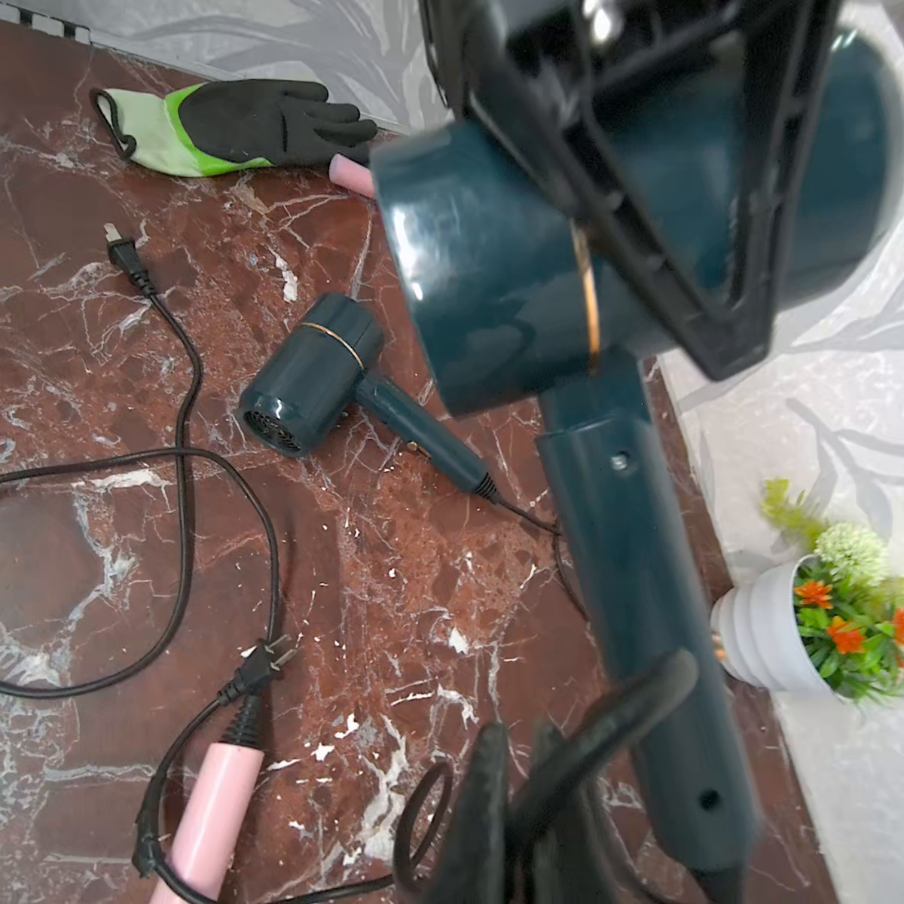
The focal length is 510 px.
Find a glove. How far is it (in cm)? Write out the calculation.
Position in the image: (221, 126)
Opposite edges: (111, 134), (364, 119)
Span in the image = sqrt((364 - 111)^2 + (134 - 119)^2) = 253 px
Actual span ≈ 23.3 cm
Distance from the camera = focal length * actual span / span in the image = 510 * 23.3 / 253 = 47.0 cm
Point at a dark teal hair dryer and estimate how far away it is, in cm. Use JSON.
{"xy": [653, 186], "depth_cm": 10.4}
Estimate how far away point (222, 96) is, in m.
0.482
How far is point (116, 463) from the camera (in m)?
0.354
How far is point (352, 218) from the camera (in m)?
0.530
